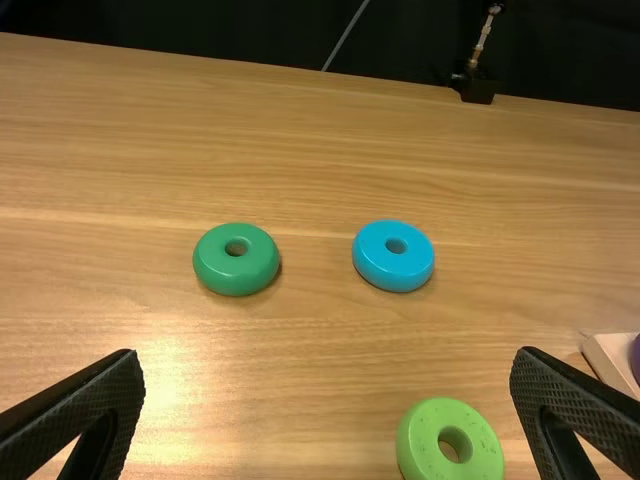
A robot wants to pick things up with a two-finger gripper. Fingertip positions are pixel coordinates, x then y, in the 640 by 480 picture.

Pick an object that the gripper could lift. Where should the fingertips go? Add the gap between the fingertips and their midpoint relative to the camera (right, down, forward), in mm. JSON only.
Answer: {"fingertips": [[177, 266], [292, 263]], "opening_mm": 78, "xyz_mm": [-60, 18, 272]}

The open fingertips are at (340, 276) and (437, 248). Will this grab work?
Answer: Yes

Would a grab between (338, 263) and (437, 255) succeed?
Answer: Yes

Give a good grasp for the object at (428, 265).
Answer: [[339, 242], [443, 281]]

